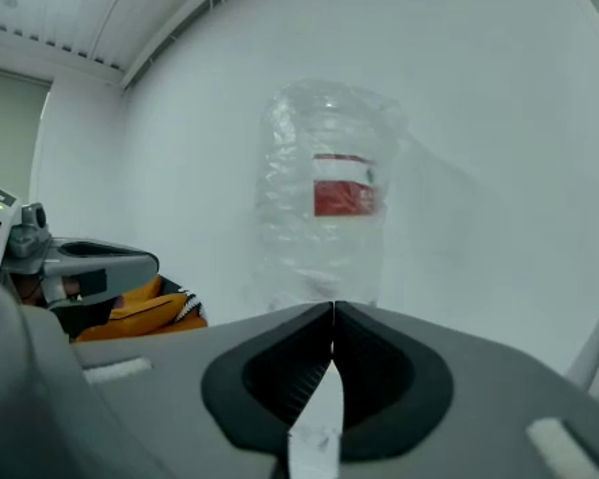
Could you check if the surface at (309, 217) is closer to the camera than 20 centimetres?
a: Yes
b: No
b: No
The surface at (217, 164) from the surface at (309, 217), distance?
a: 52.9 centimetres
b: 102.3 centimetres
a: 52.9 centimetres
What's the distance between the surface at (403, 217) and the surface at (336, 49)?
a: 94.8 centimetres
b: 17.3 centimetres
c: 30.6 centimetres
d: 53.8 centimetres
d: 53.8 centimetres
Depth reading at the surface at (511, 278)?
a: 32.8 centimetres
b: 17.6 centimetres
a: 32.8 centimetres
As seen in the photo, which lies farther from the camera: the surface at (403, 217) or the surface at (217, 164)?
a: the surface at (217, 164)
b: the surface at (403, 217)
a: the surface at (217, 164)
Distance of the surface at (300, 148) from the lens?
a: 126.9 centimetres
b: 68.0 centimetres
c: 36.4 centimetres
c: 36.4 centimetres
